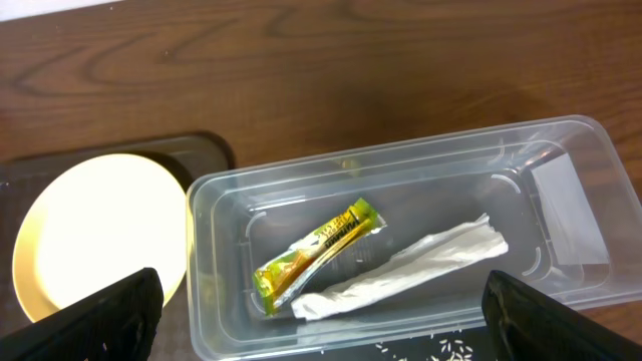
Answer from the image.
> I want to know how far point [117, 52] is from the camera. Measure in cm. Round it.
About 41 cm.
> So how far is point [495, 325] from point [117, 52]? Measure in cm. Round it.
About 49 cm.
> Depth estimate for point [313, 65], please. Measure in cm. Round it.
About 39 cm.
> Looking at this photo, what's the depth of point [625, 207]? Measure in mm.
About 232 mm.
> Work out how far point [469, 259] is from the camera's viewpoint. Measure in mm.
About 286 mm.
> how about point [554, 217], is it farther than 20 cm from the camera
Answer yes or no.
Yes.
